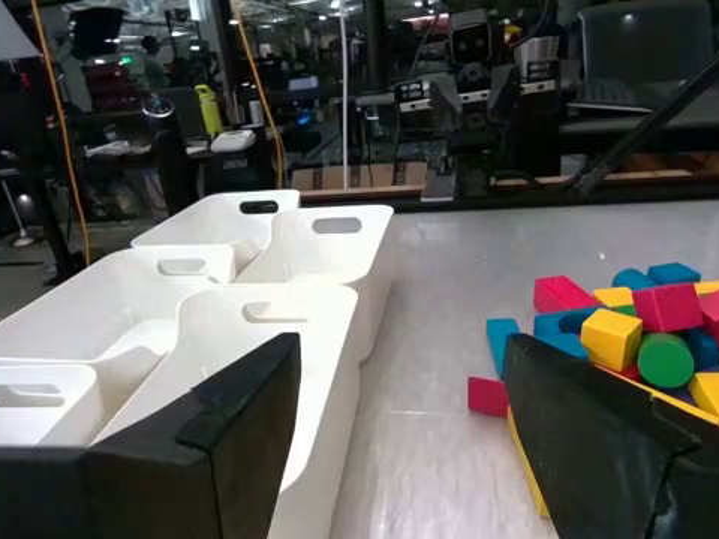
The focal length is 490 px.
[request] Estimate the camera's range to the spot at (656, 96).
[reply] Roughly 42.1 inches.
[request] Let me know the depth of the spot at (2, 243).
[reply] Roughly 153.7 inches.
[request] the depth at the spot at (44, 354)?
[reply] Roughly 15.5 inches.
